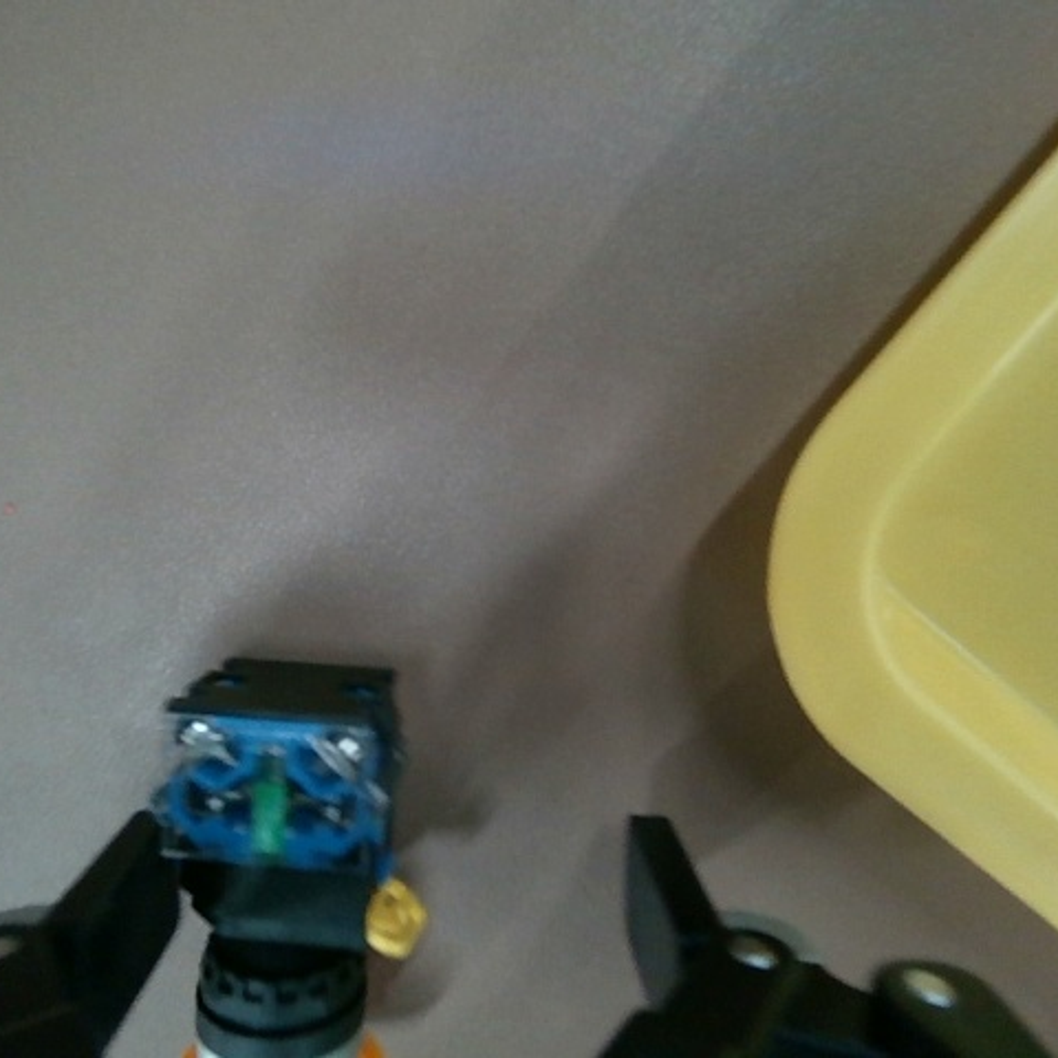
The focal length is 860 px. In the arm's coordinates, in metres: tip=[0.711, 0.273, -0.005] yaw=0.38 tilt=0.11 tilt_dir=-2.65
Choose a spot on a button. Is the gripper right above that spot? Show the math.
Button: at (281, 801)
Where the gripper would land: (412, 842)
Gap right in the image ≈ -0.013 m
Gap up in the image ≈ 0.025 m
Image right, in the arm's axes = (cos(yaw), sin(yaw)) = (cos(0.38), sin(0.38)) = (0.929, 0.371)
Image up, in the arm's axes = (-sin(yaw), cos(yaw)) = (-0.371, 0.929)
Move = gap right · image right + gap up · image up = -0.013 · (0.929, 0.371) + 0.025 · (-0.371, 0.929) = (-0.021, 0.018) m
Goal = tip + move = (0.711, 0.273) + (-0.021, 0.018) = (0.690, 0.291) m
Distance to move = √((-0.021)² + 0.018²) = 0.028 m
Lined up (within 0.02 m)? 0.028 ≥ 0.02, so no
